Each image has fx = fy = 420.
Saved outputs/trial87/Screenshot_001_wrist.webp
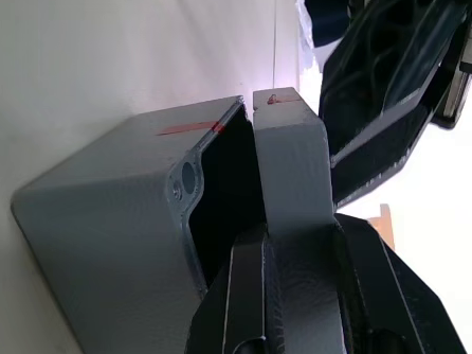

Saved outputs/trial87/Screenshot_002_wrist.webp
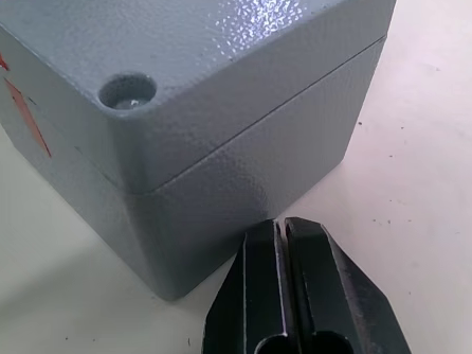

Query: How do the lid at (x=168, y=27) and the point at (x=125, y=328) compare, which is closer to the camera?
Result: the lid at (x=168, y=27)
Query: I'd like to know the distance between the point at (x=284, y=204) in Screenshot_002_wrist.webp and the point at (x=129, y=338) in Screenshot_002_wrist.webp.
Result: 49 mm
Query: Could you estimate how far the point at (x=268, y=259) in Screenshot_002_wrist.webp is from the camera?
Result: 79 mm
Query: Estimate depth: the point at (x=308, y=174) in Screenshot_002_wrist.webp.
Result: 105 mm
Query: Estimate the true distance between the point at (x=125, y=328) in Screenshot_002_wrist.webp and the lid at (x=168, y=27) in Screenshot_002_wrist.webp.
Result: 65 mm
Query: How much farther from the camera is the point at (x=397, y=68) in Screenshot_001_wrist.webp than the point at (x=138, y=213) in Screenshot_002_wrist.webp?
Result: 26 mm
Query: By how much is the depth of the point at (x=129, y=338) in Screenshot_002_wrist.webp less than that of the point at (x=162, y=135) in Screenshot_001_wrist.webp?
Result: 27 mm
